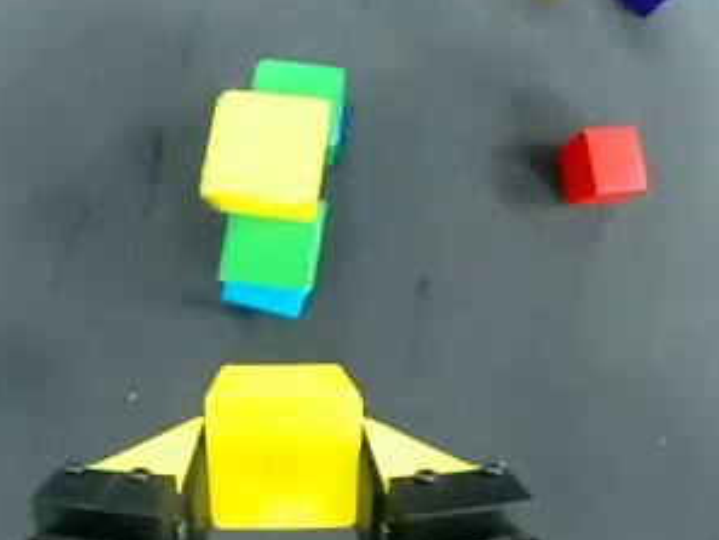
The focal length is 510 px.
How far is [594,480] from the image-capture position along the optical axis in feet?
0.74

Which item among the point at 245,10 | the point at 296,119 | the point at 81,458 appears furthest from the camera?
the point at 245,10

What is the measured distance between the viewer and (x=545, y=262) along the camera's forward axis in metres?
0.23

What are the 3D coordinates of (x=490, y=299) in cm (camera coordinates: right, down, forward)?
(6.0, 1.4, 22.7)

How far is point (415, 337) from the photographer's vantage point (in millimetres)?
223

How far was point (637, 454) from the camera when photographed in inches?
9.03

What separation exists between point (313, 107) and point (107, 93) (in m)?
0.14

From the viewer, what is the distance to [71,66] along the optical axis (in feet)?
0.71

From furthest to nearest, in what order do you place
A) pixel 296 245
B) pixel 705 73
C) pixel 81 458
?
1. pixel 705 73
2. pixel 81 458
3. pixel 296 245

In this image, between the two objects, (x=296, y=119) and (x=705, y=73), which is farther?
(x=705, y=73)

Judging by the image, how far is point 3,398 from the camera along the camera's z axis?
20.4 centimetres

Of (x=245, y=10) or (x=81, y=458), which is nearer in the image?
(x=81, y=458)

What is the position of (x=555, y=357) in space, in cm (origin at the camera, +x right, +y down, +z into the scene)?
(9.4, 4.2, 22.8)

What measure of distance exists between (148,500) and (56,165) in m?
0.20

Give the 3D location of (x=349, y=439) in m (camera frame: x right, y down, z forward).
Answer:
(-0.001, 0.035, 0.102)

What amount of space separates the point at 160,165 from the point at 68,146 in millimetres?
52

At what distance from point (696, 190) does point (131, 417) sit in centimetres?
31.7

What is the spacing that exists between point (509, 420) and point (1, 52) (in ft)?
1.08

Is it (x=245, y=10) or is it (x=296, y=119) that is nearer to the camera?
(x=296, y=119)

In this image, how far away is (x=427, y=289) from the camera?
22.5cm

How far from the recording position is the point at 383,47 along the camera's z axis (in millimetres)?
231

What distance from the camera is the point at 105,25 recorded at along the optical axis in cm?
22.1

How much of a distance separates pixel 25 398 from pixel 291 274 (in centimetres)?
15.9
